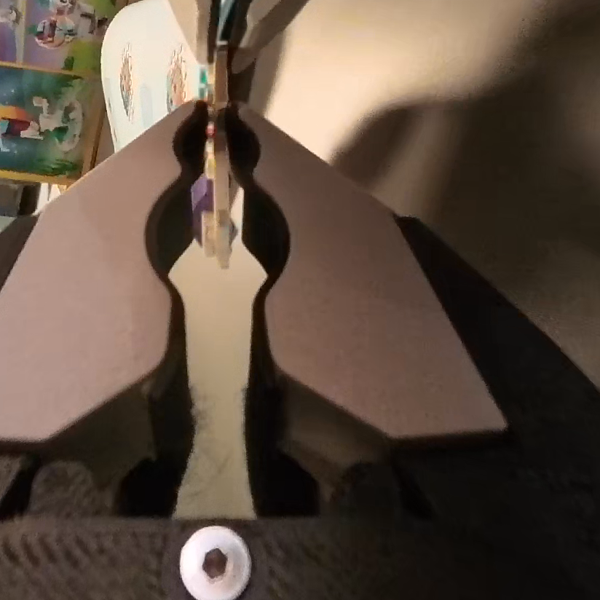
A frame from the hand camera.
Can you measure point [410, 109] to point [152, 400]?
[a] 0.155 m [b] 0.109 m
[b] 0.109 m
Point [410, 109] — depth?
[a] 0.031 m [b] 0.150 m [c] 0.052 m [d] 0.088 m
[b] 0.150 m
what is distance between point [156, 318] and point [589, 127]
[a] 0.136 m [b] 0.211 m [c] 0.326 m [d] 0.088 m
[d] 0.088 m
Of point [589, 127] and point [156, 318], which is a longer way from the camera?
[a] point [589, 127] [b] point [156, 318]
[a] point [589, 127]
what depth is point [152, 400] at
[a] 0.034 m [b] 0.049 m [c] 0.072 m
[c] 0.072 m
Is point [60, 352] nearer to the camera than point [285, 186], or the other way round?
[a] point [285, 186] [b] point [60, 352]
[b] point [60, 352]
